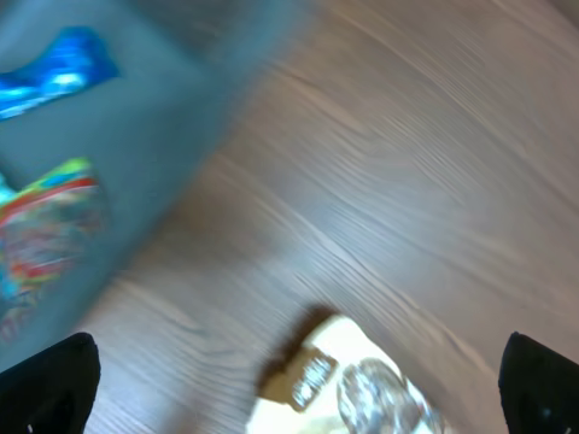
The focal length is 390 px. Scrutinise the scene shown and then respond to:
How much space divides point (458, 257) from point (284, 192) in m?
0.216

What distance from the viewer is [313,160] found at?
0.435m

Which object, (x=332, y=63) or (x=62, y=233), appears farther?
(x=332, y=63)

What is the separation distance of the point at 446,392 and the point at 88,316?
16.20 inches

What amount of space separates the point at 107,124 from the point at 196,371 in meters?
0.275

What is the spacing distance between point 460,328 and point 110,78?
0.464 metres

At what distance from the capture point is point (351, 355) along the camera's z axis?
41.1 cm

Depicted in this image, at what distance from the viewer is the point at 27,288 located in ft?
1.251

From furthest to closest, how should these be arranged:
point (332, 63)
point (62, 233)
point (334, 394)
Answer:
1. point (332, 63)
2. point (334, 394)
3. point (62, 233)

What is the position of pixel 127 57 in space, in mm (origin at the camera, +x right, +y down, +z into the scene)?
(-160, -158, 387)

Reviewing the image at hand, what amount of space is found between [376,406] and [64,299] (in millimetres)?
337

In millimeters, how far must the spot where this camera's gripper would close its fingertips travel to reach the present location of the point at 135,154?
344

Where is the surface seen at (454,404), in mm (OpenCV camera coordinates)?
(193, 219, 452)

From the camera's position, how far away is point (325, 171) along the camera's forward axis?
17.17 inches

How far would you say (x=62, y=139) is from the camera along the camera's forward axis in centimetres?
38.2

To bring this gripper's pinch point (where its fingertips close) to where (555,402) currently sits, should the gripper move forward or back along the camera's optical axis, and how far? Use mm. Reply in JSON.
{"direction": "back", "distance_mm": 22}

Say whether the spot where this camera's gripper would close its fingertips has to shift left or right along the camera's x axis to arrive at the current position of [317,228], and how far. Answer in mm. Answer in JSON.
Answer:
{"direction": "right", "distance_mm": 32}

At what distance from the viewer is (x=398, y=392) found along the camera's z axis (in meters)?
0.416

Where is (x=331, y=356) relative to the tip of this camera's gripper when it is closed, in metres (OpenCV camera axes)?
(0.043, 0.111, 0.311)

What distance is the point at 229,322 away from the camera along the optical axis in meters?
0.430

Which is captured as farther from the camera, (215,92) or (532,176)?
(532,176)

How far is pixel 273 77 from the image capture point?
430 mm

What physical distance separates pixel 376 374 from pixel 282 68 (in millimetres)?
346

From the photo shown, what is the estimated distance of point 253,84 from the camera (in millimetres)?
428

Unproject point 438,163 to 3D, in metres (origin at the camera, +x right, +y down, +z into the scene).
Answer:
(0.171, -0.062, 0.447)

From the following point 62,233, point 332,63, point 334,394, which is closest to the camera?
point 62,233
